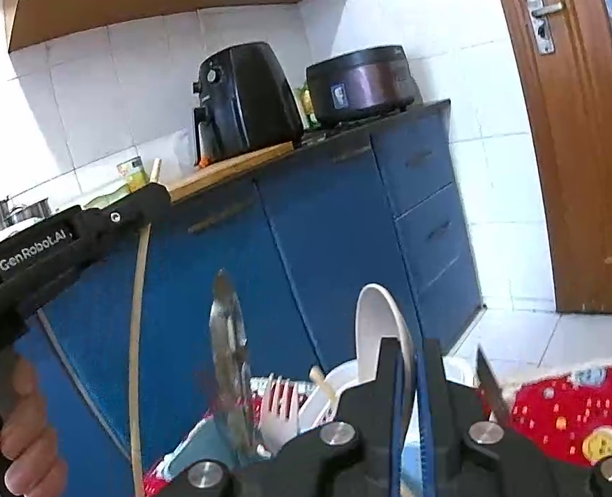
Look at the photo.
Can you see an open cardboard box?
no

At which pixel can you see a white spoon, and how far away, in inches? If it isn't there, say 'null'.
379,323, 6.1 inches

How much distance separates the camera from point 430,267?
about 49.3 inches

